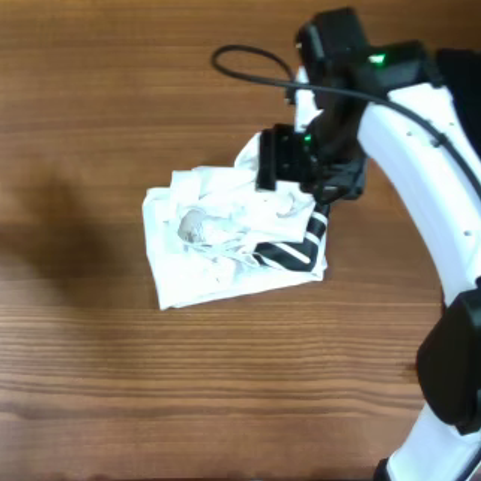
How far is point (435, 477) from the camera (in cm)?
60.3
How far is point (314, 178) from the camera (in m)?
0.719
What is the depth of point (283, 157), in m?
0.721
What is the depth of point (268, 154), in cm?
74.2
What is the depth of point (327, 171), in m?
0.697
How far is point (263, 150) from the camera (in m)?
0.742
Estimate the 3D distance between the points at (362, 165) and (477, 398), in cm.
32.6
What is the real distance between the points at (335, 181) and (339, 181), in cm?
0.5
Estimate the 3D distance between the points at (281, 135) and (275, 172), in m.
0.045
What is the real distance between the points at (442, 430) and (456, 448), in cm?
2.2
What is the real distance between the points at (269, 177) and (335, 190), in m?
0.071
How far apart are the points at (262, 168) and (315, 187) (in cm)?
6.1
